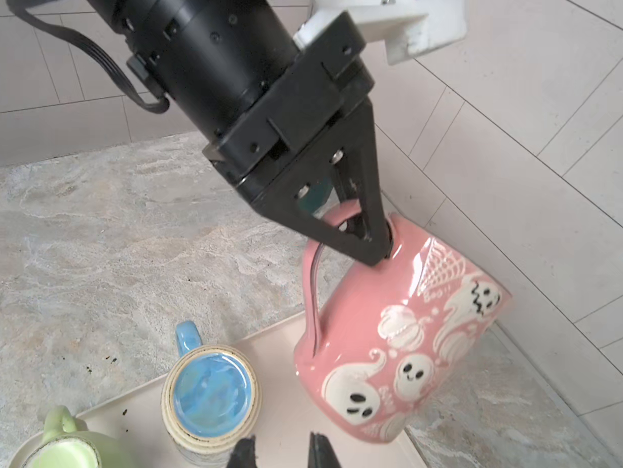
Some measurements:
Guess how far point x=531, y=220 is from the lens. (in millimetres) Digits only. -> 495
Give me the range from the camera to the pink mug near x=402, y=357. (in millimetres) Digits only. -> 189
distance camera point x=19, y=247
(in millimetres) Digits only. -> 422
